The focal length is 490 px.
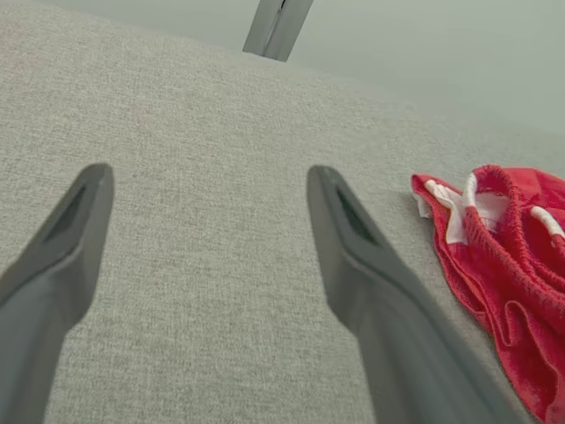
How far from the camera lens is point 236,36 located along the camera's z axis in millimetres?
698

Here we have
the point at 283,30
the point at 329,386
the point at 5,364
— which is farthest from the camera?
the point at 283,30

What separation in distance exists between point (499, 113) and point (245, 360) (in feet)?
2.747

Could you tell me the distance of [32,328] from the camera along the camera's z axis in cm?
6.7

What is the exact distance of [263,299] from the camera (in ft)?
0.716

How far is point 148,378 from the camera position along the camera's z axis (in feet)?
0.572

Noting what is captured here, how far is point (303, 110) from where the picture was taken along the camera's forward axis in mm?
359

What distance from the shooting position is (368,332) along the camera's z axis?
3.19 inches

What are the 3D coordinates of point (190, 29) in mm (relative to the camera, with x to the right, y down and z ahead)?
(-132, -269, 674)

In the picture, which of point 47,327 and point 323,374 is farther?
point 323,374

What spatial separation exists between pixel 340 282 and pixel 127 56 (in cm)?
29.4

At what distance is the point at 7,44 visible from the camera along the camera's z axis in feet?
0.922

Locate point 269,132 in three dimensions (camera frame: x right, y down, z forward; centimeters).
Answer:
(-0.8, -5.3, 31.7)

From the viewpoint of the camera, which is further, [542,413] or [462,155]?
[462,155]

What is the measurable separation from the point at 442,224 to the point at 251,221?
4.32 inches

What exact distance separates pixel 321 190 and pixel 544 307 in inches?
6.96

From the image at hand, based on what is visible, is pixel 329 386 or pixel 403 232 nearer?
pixel 329 386

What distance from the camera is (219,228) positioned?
23.6cm

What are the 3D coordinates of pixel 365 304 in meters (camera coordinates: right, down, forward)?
(0.013, 0.014, 0.082)

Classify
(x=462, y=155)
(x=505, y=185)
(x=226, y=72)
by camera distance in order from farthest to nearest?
1. (x=462, y=155)
2. (x=226, y=72)
3. (x=505, y=185)

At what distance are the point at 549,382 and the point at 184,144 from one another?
0.207 meters

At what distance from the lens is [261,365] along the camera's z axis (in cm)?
19.7

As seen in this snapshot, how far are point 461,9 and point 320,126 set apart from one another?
0.531 m
